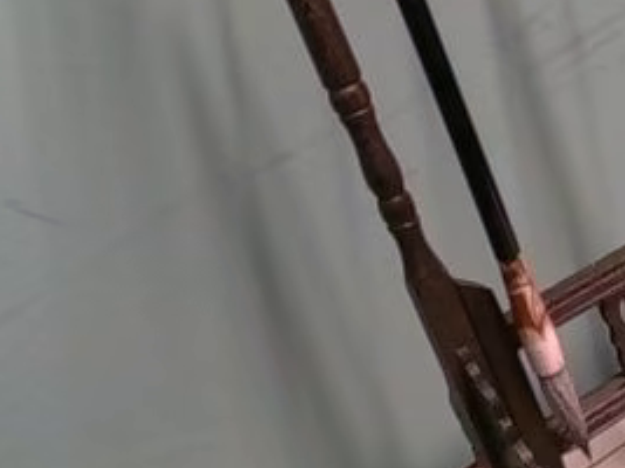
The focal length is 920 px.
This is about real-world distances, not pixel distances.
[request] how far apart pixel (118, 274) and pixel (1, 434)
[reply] Approx. 6.9 centimetres.
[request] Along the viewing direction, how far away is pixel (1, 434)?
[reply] Approx. 34.0 centimetres.
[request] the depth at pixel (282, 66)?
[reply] Approx. 33.6 centimetres.
